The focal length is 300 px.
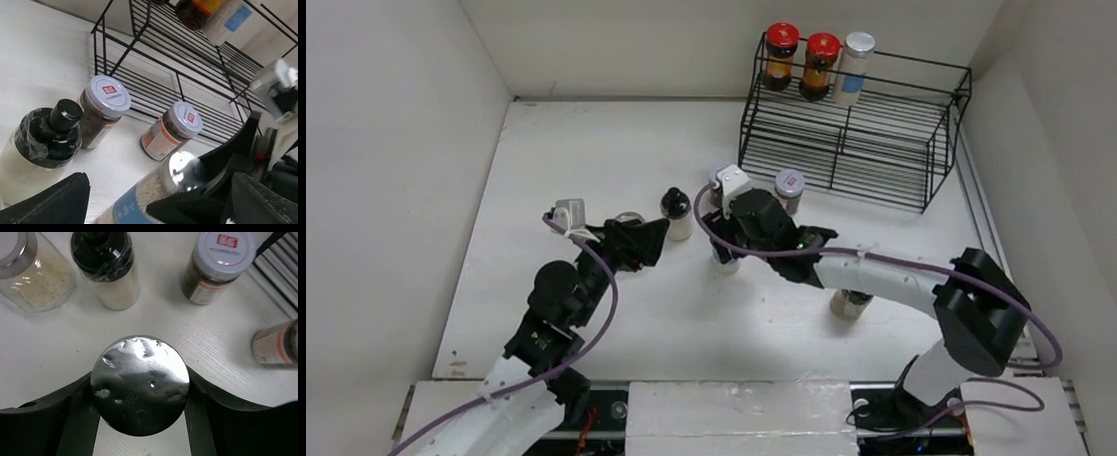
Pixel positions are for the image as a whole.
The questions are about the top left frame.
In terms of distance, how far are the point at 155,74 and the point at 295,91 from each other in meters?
0.502

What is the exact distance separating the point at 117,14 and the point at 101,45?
0.357ft

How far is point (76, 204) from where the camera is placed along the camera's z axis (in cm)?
13.0

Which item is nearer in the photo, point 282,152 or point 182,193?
point 282,152

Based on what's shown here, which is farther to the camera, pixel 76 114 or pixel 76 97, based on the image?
pixel 76 97

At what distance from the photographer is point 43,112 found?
287 millimetres

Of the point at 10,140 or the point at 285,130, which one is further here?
the point at 10,140

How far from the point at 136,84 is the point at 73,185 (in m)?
0.505

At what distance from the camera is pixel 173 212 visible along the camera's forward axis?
0.266 m

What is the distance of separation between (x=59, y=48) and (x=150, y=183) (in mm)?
354

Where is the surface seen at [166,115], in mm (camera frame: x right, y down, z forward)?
(28, 7, 475)

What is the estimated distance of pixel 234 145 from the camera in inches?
11.47

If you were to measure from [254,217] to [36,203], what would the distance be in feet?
0.254

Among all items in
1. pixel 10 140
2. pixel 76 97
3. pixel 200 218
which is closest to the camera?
pixel 200 218

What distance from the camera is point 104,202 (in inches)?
15.81

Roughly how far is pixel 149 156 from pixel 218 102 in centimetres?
36.6

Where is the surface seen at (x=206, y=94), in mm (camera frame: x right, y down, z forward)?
(150, -43, 789)

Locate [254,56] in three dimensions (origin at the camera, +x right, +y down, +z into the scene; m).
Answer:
(0.347, -0.179, 0.988)

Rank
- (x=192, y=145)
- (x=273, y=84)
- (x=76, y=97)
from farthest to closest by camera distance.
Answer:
(x=192, y=145) → (x=76, y=97) → (x=273, y=84)

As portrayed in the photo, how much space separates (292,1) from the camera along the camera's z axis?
86.4 cm

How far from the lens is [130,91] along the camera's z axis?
23.51 inches

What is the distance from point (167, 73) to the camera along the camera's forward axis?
2.406 ft

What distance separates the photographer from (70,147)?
28.7cm
